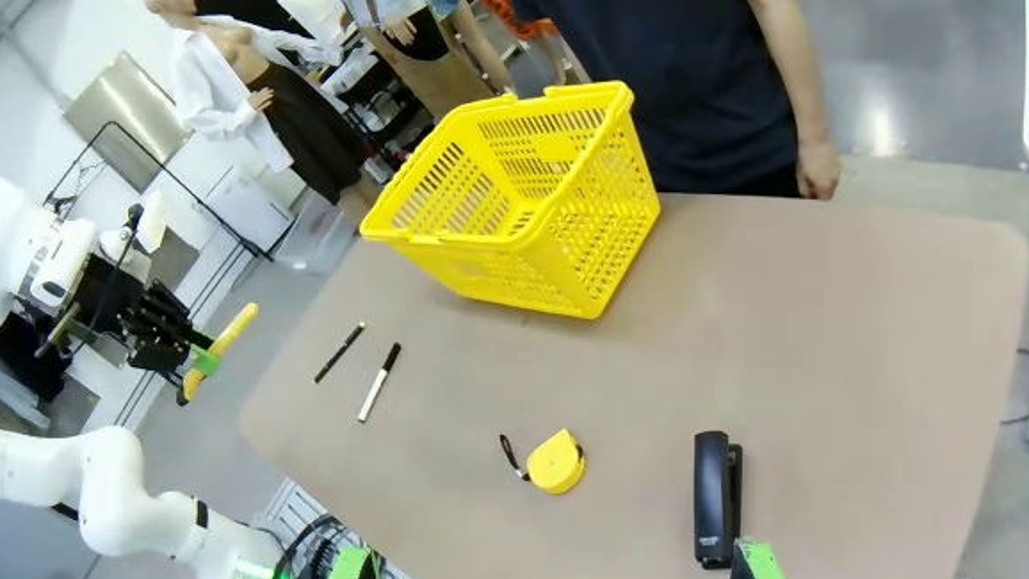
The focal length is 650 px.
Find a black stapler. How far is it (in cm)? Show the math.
Position in the image: (718, 465)
Opposite edges: (718, 432), (718, 569)
Apparent size = 569 - 432 = 137 px
Actual size ≈ 11.9 cm
Distance from the camera = focal length × actual size / apparent size = 650 × 11.9 / 137 = 56.5 cm
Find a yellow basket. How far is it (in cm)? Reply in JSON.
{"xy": [517, 244], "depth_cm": 64.2}
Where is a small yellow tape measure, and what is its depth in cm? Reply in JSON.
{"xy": [556, 465], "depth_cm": 66.7}
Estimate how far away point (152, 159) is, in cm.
367.2
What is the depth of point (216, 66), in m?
2.023
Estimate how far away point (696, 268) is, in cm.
74.8
